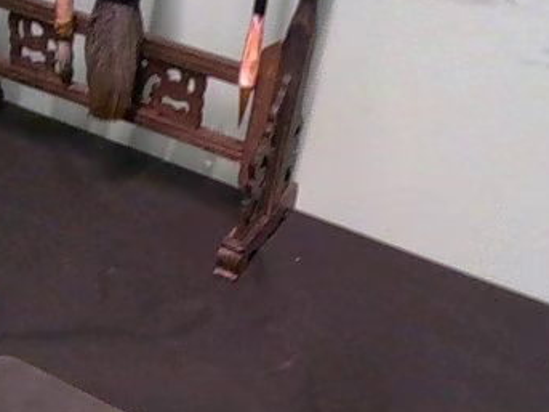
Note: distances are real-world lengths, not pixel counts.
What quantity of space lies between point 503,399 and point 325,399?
9.5 centimetres

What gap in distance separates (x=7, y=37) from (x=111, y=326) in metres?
0.278

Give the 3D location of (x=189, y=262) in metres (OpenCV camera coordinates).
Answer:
(-0.050, 0.033, 0.368)

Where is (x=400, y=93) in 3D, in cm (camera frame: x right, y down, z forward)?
(7.6, -6.7, 38.5)

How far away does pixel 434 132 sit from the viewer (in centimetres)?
38.5

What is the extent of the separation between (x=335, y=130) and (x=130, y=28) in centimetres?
14.1

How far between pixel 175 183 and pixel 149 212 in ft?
0.142

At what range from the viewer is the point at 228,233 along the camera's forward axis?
0.402 metres

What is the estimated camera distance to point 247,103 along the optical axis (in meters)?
0.358

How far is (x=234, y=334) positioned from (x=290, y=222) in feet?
0.409

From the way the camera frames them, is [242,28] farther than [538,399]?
Yes

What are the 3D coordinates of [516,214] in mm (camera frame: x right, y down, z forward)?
(146, 5, 385)

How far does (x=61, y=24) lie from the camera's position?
0.375 m

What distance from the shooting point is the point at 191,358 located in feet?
0.982

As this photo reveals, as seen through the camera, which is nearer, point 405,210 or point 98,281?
point 98,281

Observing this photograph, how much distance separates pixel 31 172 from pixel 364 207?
0.225 metres

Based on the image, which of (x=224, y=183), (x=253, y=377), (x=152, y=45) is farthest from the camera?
(x=224, y=183)

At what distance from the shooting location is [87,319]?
310 mm

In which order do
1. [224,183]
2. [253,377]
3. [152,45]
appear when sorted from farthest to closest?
[224,183]
[152,45]
[253,377]

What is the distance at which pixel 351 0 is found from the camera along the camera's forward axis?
375 mm

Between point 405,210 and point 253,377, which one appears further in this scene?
point 405,210

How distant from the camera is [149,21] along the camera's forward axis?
431 mm

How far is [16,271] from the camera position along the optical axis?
1.088ft
